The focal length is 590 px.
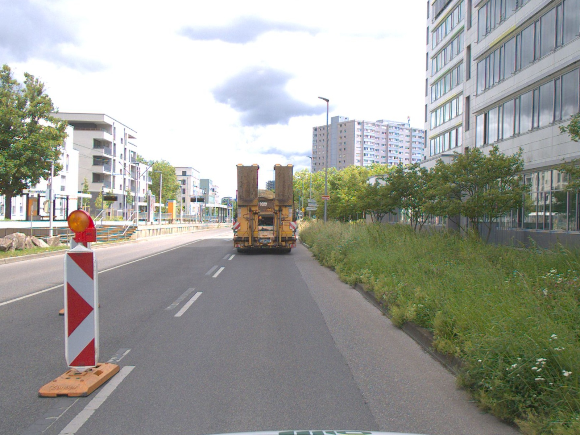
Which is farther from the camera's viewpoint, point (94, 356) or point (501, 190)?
point (501, 190)

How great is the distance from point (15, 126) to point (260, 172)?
3645 cm

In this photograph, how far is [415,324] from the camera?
7.72m

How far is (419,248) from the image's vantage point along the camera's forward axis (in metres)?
16.0

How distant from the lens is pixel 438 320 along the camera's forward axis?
668 cm

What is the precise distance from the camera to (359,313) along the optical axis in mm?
9417

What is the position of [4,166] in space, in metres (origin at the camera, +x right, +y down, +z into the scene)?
(-24.23, -4.10, 49.84)

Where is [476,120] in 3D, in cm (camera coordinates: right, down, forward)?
(1209, -597, 3786)

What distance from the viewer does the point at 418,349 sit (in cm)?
691

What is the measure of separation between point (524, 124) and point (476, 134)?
7.25 meters

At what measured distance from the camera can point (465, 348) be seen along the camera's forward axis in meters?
5.56

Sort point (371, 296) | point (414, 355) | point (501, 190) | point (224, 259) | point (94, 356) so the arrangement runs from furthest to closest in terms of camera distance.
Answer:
point (224, 259) → point (501, 190) → point (371, 296) → point (414, 355) → point (94, 356)

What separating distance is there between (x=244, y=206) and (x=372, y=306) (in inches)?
537

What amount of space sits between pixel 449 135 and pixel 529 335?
66.3m

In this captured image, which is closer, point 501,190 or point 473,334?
point 473,334

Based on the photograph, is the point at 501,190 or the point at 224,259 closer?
the point at 501,190

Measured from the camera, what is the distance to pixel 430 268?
40.0ft

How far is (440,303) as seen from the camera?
22.8 feet

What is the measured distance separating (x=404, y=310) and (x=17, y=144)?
5037cm

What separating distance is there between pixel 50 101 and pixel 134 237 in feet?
77.8

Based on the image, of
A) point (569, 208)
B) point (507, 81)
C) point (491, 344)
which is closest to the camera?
point (491, 344)

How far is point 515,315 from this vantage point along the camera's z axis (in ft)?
16.5

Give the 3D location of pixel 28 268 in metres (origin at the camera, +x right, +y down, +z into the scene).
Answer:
(-7.97, 1.48, 17.88)
